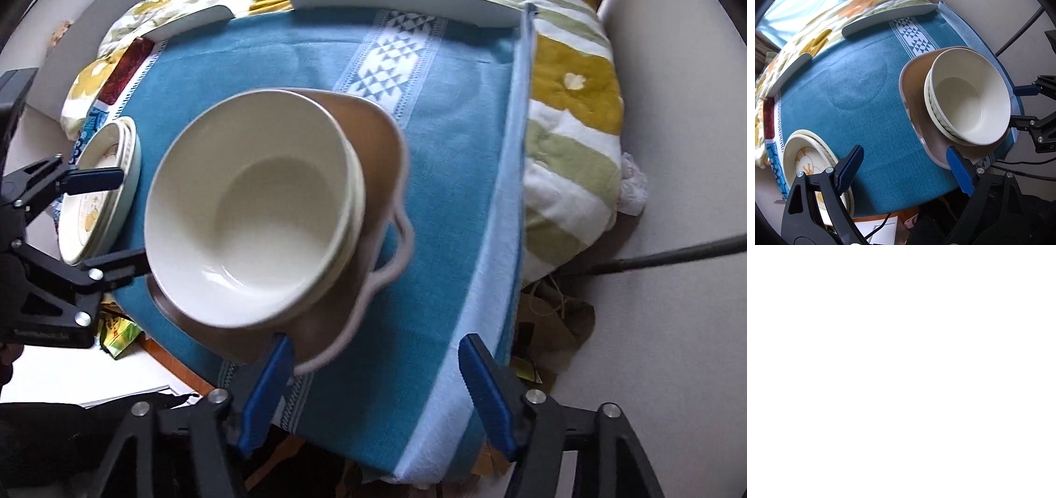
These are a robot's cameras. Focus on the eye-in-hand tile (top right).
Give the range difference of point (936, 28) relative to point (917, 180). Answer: It's 4.8 centimeters deeper.
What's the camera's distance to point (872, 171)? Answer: Point (872, 171) sits about 16.3 centimeters away.
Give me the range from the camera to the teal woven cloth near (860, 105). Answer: 18.3 centimeters or so.
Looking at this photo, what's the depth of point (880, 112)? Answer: Looks like 18.1 centimeters.
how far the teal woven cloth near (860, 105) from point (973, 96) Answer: The distance is about 18.1 centimeters.
